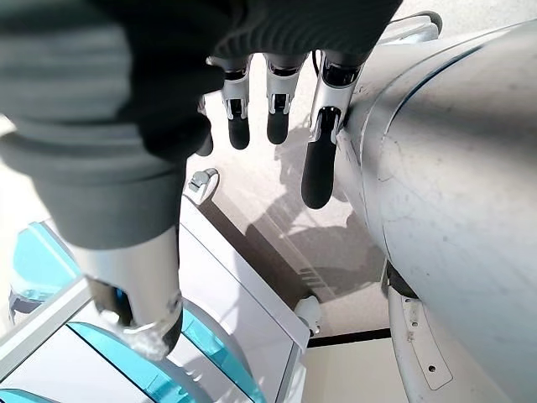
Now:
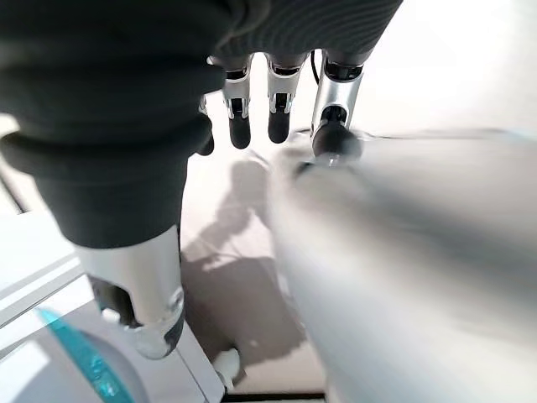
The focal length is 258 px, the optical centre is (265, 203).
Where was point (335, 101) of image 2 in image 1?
moved
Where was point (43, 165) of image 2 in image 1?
on the gripper
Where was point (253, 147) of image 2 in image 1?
hidden
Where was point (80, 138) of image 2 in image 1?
on the gripper
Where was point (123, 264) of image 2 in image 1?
on the gripper
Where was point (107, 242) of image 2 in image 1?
on the gripper
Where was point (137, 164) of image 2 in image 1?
on the gripper
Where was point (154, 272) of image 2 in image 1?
on the gripper
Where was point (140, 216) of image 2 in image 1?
on the gripper
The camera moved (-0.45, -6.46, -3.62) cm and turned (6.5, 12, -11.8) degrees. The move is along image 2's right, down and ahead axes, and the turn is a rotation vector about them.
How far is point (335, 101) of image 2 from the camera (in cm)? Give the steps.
Same point in image 1: it moved, so can't triangulate
Depth ≈ 12.0 cm
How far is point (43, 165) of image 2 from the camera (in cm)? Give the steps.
Same point in image 1: it moves with the camera, so can't triangulate
Depth ≈ 4.6 cm
